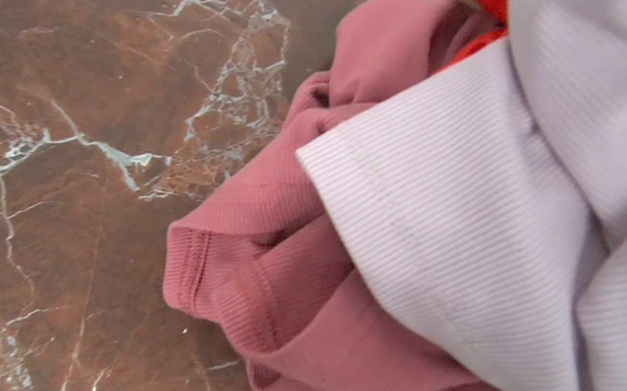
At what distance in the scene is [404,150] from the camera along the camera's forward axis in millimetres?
121

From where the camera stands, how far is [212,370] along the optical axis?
0.538ft

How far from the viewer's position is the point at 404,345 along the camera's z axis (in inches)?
5.00

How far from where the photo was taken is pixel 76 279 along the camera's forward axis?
160 mm

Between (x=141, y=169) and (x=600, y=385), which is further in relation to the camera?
(x=141, y=169)

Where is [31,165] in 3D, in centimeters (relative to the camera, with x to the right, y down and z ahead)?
(-13.3, -1.4, 16.9)

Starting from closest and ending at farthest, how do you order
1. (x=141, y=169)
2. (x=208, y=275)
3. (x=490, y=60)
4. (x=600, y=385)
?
(x=600, y=385) → (x=490, y=60) → (x=208, y=275) → (x=141, y=169)

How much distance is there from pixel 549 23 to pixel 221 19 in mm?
153

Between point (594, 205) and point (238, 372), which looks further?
point (238, 372)

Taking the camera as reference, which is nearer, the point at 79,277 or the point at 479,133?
the point at 479,133

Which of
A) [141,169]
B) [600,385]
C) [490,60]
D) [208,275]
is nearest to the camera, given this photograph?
[600,385]

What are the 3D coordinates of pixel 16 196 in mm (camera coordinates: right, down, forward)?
(-137, 0, 164)

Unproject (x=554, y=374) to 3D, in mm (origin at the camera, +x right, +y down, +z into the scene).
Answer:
(59, 43, 110)

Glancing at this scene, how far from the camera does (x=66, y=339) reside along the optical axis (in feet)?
0.499

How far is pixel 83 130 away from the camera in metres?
0.180

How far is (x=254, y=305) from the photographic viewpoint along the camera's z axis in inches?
4.72

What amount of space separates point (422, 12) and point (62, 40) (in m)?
0.176

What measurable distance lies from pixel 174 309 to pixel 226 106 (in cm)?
9.8

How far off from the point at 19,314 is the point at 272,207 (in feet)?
0.395

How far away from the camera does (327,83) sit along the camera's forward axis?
19.2 centimetres

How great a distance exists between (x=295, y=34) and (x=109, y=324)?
6.57 inches

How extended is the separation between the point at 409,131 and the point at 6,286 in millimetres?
172

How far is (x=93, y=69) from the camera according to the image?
19.0 cm
